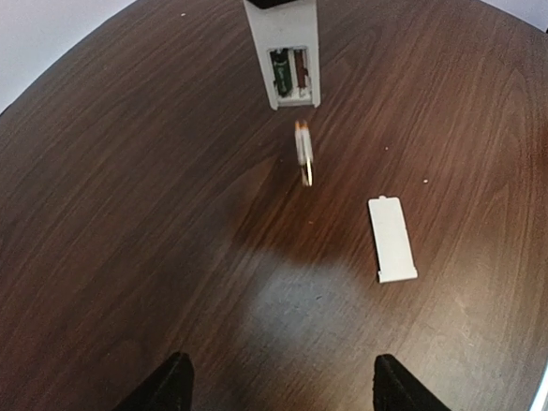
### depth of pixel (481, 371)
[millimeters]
Roughly 160 mm from the viewpoint.

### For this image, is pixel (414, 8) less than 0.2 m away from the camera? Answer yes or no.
No.

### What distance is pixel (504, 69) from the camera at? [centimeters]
That's 29.2 cm.

